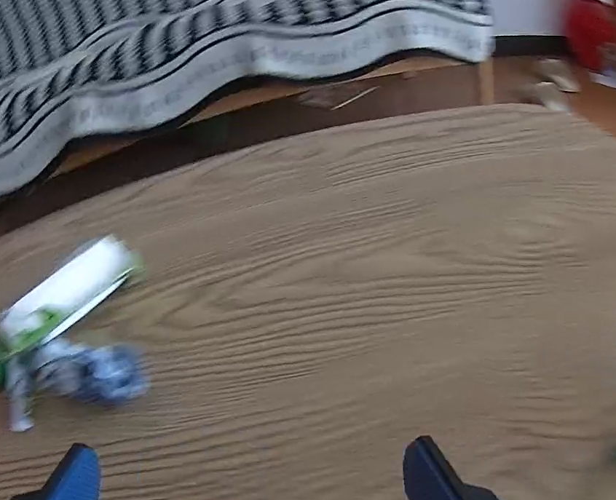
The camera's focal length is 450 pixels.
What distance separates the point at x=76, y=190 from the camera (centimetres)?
147.3 cm

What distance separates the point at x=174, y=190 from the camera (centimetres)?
40.7 cm

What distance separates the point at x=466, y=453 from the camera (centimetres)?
18.3 cm

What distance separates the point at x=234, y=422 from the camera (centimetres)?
21.6 cm

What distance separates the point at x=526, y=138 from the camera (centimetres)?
38.3 cm

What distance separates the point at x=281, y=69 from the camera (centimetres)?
95.5 cm

